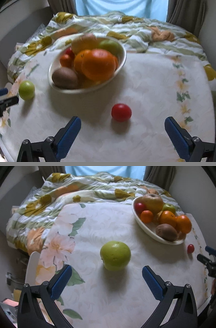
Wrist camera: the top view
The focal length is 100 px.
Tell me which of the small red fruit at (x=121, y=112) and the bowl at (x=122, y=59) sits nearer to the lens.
the small red fruit
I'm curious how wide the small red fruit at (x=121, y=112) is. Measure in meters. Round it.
0.03m
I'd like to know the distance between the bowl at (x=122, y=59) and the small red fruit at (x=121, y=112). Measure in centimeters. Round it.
11cm
